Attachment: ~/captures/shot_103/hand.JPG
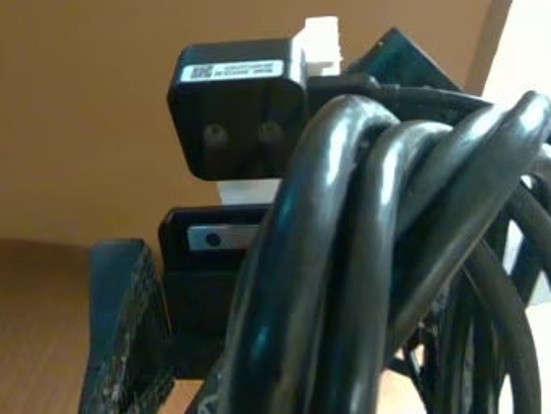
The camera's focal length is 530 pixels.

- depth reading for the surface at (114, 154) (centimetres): 84.7
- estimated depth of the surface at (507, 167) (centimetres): 8.3
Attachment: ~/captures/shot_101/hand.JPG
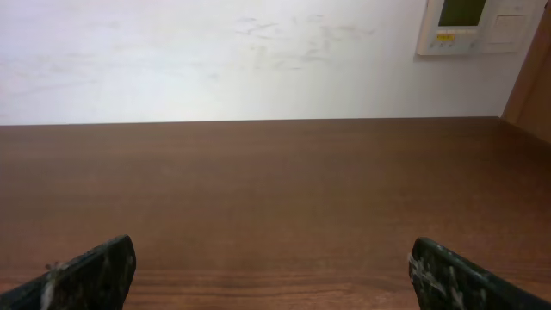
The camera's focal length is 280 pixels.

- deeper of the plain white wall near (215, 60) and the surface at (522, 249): plain white wall near (215, 60)
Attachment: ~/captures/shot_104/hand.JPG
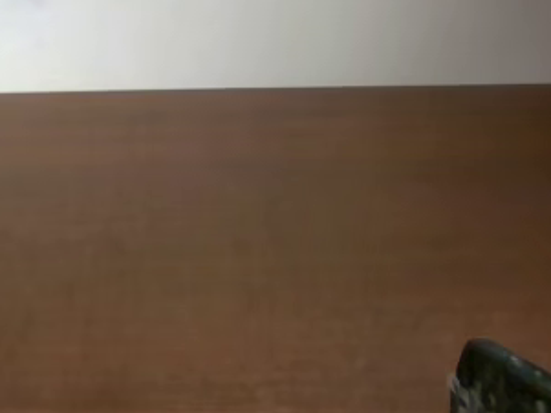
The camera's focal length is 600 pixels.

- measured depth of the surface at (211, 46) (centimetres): 59.5
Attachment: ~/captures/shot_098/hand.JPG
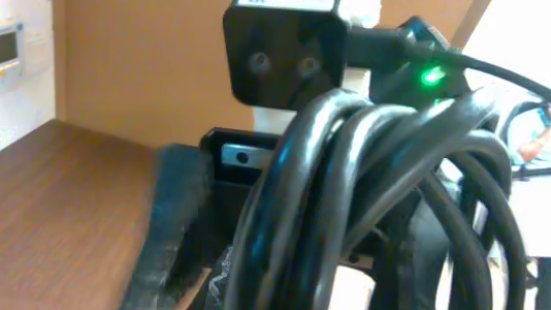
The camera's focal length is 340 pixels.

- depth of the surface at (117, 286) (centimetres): 50.9
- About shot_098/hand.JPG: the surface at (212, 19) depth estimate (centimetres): 72.0
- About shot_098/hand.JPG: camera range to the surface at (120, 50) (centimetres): 75.6
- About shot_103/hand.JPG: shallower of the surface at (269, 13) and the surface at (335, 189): surface at (335, 189)
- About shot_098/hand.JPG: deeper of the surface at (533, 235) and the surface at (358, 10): surface at (533, 235)
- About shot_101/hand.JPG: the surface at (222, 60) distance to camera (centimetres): 55.9
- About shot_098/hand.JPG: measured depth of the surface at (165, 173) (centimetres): 12.6
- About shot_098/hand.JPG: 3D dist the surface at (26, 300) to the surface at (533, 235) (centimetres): 57.7
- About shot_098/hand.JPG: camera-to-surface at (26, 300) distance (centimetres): 44.9
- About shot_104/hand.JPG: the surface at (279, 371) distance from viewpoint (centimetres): 32.1
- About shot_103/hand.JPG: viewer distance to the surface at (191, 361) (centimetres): 21.5
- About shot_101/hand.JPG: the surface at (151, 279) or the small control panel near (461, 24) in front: surface at (151, 279)
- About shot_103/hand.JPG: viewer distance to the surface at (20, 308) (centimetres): 74.9
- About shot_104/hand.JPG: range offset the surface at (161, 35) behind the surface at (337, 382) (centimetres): 25.5
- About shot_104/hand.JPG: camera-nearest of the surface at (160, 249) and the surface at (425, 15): surface at (160, 249)
